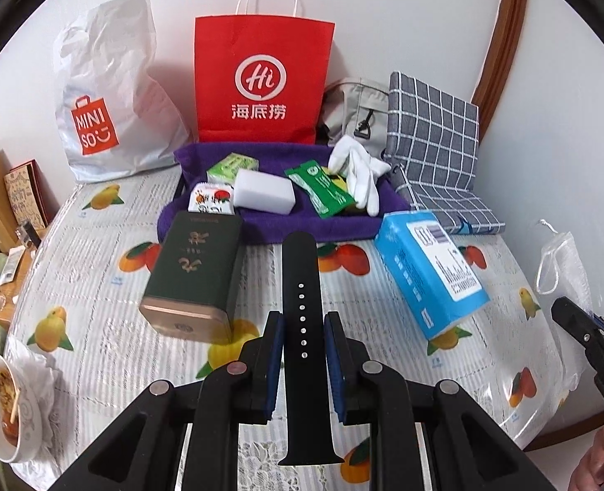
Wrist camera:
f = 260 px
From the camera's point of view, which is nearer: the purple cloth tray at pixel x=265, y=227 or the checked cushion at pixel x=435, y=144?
The purple cloth tray
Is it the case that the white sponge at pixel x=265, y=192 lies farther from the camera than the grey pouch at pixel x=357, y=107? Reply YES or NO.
NO
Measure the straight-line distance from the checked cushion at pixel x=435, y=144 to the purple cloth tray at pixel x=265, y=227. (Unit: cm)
Around 38.7cm
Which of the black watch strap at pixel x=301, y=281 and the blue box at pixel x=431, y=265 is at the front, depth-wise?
The black watch strap
